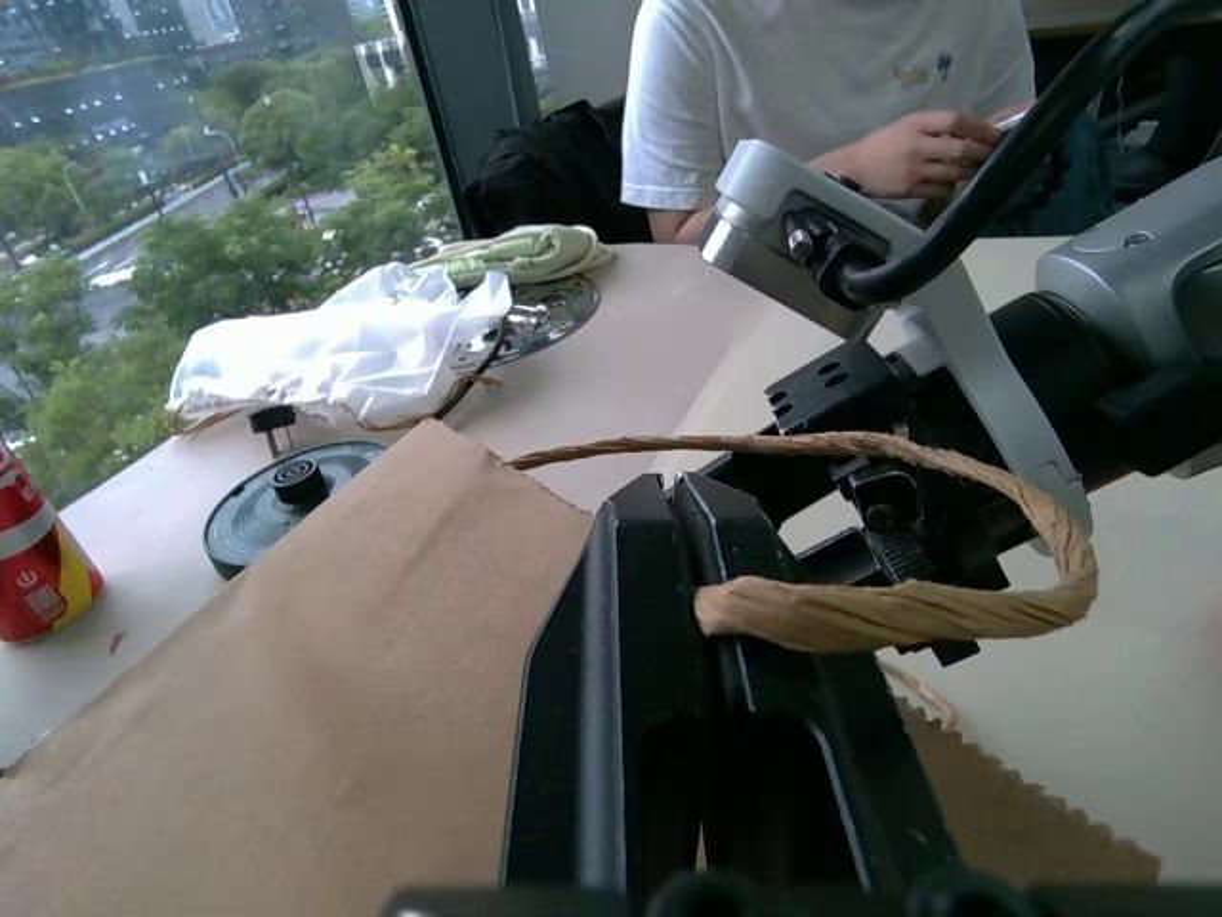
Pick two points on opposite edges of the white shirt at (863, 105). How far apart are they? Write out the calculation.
True span ≈ 44.3 cm
Edge pixels: (627, 105), (1014, 105)
Span in the image = 1014 - 627 = 387 px
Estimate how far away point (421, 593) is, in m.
0.142
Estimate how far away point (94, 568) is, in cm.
43.9
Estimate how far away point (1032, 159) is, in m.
0.116
